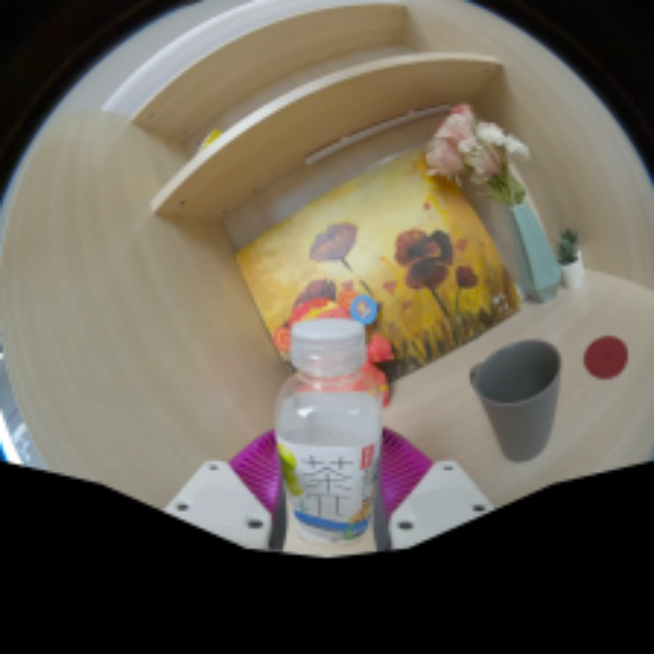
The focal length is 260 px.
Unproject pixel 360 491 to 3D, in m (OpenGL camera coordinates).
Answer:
(0.016, -0.082, -0.107)

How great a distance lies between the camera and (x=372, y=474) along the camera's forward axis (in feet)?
0.361

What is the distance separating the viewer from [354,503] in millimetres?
107

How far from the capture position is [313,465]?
102 millimetres

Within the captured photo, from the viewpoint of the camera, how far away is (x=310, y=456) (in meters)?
0.102

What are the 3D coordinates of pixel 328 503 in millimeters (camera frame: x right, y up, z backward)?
(1, -90, -107)

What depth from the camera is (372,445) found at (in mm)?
104

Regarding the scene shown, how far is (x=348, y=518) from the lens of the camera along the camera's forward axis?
109mm

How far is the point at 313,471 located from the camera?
103mm

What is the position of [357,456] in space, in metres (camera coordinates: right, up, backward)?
(0.013, -0.057, -0.100)

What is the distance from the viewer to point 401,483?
3.54 inches

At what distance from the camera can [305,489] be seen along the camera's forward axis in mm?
108
